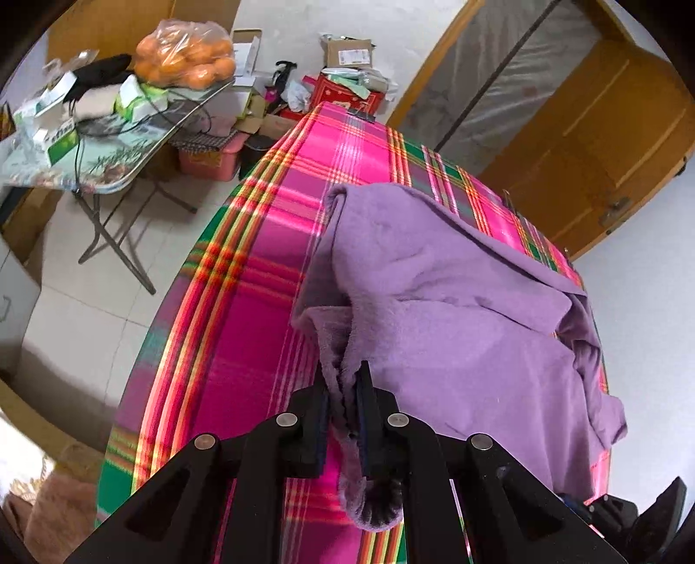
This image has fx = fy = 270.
[request] i need the depth for pixel <222, 369>
Give it in millimetres. Just the number.
[reply] 141
[request] Depth estimate for pixel <437, 322>, please. Give it in millimetres. Just the number.
[reply] 180
[request] Estimate the depth separation of pixel <501, 124> relative to pixel <269, 489>. Give it in millimetres. Just the number.
[reply] 1222
[request] Estimate the distance between the camera and pixel <339, 411>. Give it in millimetres. Just the number.
[reply] 102
[request] Range to pixel <528, 170>? Give it in millimetres. Just the number.
[reply] 1159
[request] What distance is pixel <244, 405> from the camera at? Give it in millimetres. Just the number.
[reply] 137
[request] Roughly how far is pixel <528, 170> from pixel <244, 405> in the actual scene? Give it in millimetres. Just the number.
[reply] 1720
[request] Please give distance of pixel <339, 411> from pixel <269, 489>. Give it in millimetres. Just the number.
[reply] 55
